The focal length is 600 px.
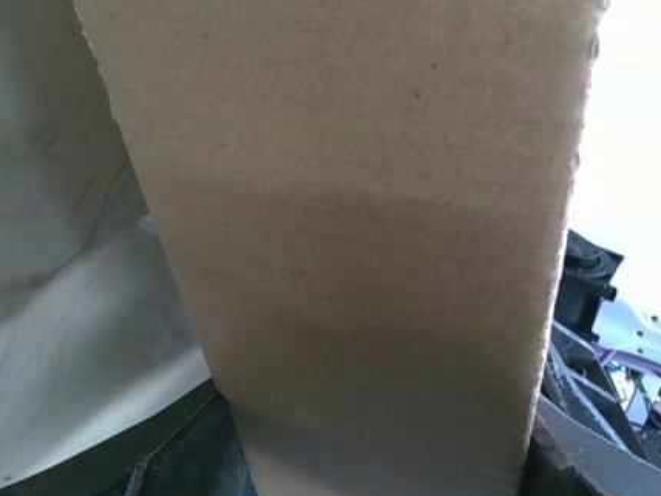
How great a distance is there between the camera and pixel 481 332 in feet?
0.277

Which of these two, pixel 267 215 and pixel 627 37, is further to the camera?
pixel 627 37

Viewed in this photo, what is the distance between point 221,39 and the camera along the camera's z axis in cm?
7.4

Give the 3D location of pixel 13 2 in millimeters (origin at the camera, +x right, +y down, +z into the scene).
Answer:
(-67, -52, 139)

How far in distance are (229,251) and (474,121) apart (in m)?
0.045

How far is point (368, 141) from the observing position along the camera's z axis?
0.074m

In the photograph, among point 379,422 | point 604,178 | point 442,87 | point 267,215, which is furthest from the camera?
point 604,178

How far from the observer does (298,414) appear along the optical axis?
115mm

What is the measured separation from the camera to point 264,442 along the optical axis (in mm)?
126

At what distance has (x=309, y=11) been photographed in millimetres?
67

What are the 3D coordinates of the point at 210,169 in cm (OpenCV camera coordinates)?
(-1.6, -1.1, 8.7)

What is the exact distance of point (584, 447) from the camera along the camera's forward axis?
0.085m

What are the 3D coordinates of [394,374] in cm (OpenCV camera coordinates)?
(1.1, 2.1, 9.8)

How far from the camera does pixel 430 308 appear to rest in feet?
0.280

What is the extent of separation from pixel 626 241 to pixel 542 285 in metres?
0.795

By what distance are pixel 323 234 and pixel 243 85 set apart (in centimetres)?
2.2

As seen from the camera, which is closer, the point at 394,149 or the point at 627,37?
the point at 394,149

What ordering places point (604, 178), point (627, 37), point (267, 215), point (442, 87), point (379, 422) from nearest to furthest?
point (442, 87), point (267, 215), point (379, 422), point (627, 37), point (604, 178)

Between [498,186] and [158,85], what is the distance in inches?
1.80

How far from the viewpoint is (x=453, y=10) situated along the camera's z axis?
0.197 feet

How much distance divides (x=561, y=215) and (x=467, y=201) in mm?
11

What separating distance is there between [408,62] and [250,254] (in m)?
0.041
